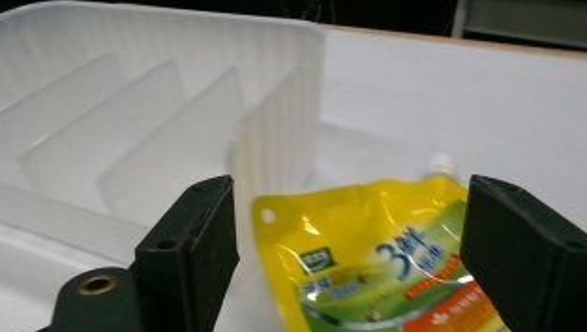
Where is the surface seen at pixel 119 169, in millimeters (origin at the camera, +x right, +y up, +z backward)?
(-80, -2, -192)

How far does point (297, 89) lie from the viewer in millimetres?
205

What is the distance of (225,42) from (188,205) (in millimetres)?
202

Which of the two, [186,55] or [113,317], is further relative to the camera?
[186,55]

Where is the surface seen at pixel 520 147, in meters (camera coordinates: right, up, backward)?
(0.163, 0.013, -0.285)

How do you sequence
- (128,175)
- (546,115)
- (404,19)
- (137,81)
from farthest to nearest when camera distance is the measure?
(404,19) > (546,115) > (137,81) > (128,175)

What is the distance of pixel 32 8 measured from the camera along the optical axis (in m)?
0.304

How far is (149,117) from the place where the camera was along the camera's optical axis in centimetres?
27.1

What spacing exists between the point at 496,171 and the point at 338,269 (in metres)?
0.141

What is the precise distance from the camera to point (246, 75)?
10.63 inches

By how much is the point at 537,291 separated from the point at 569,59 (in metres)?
0.412

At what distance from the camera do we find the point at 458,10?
1.524 m

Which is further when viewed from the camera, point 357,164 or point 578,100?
point 578,100

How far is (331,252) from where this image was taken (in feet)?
0.662

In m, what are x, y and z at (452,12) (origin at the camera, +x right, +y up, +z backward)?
(0.641, 0.616, -1.634)

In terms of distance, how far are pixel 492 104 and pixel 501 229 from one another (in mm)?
285

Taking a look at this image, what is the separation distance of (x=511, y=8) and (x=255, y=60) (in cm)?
154.5

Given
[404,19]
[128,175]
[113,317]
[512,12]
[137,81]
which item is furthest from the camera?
[404,19]

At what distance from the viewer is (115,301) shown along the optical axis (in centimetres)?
6.3

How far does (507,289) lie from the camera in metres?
0.081

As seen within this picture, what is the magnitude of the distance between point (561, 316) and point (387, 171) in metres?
0.207

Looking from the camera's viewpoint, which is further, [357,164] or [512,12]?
[512,12]

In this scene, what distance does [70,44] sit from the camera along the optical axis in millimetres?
317
